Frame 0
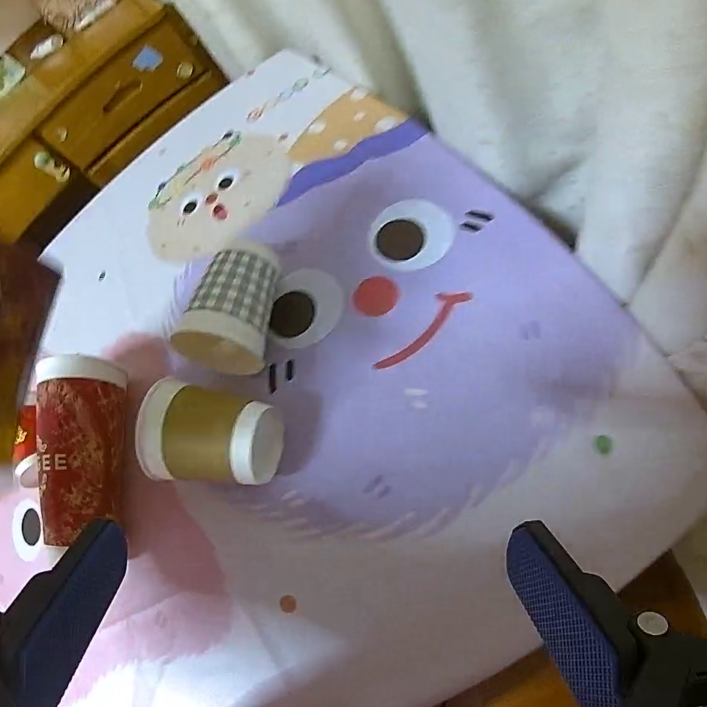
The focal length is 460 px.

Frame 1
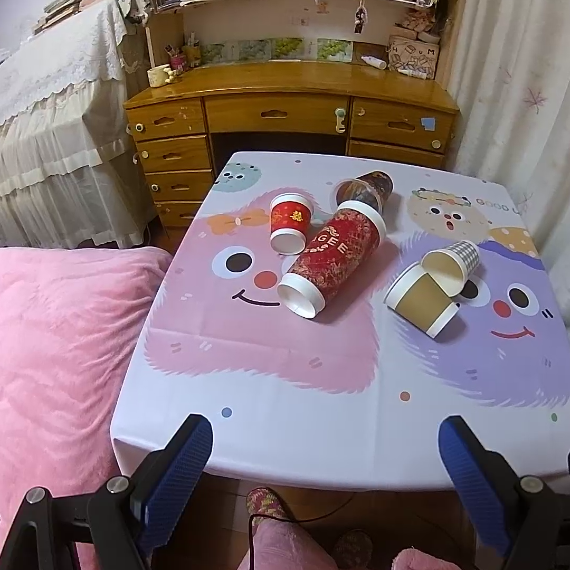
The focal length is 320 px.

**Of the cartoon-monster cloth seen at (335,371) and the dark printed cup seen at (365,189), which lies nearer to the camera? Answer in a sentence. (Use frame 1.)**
The closer one is the cartoon-monster cloth.

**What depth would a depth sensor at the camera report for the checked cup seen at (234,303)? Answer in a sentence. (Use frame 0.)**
The camera is 0.315 meters from the checked cup seen at (234,303).

